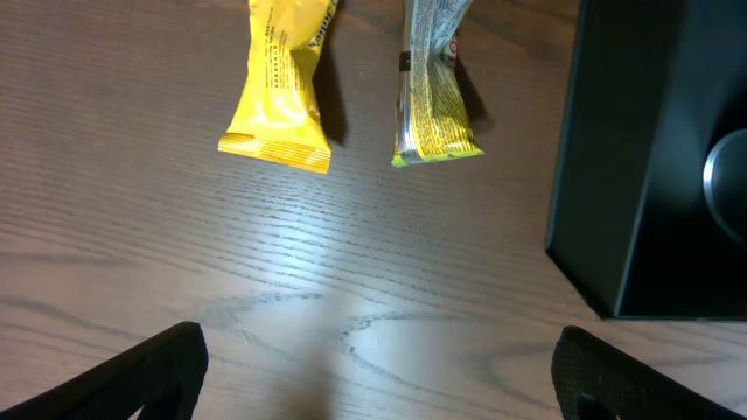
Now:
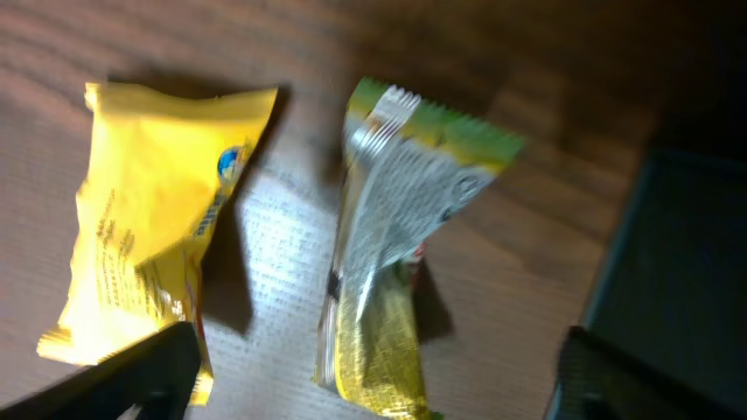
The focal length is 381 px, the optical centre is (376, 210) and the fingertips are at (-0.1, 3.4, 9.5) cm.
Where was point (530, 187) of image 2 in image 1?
out of view
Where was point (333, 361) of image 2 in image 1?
[410, 116]
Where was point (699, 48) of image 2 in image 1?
out of view
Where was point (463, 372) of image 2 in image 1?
[497, 145]
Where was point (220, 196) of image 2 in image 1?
[329, 13]
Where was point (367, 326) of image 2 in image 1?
[430, 82]
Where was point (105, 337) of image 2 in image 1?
[268, 120]
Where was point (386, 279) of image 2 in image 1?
[436, 58]
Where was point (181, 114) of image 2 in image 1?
out of view
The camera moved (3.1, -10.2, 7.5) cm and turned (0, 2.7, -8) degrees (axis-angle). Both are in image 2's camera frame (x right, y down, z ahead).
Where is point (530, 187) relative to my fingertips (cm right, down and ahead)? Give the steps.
In image 1: out of view, so can't triangulate
Estimated depth: about 13.9 cm
Right of the camera = (x - centre x) * depth / focal length = (530 - 376) * 13.9 / 381 = 5.6 cm
Down from the camera = (y - centre y) * depth / focal length = (187 - 210) * 13.9 / 381 = -0.8 cm
Offset = (right, down, depth) - fingertips = (5.6, -0.8, 13.9) - (-0.1, 3.4, 9.5) = (5.7, -4.2, 4.4) cm
Would the fingertips close on that exact spot? no
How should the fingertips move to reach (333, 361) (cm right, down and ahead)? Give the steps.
In image 1: (410, 116)
Lens distortion: small
Without the rotation = (410, 116) rotated by (0, -2.7, 8) degrees = (405, 121)
Shift in y = 121 - 361 = -240 px
Pixels from centre = 121 - 210 = -89 px
Depth = (focal length * move down - pixels from centre * move ahead) / shift = (381 * (-10.2) - (-89) * 7.5) / (-240) = (-3886.2 - (-667.5)) / (-240) = -3218.7 / (-240) = 13.4 cm
Right of the camera = (x - centre x) * depth / focal length = (333 - 376) * 13.4 / 381 = -1.5 cm
Down from the camera = (y - centre y) * depth / focal length = (361 - 210) * 13.4 / 381 = 5.3 cm
Offset = (right, down, depth) - fingertips = (-1.5, 5.3, 13.4) - (-0.1, 3.4, 9.5) = (-1.4, 1.9, 3.9) cm
Would the fingertips close on that exact spot? no
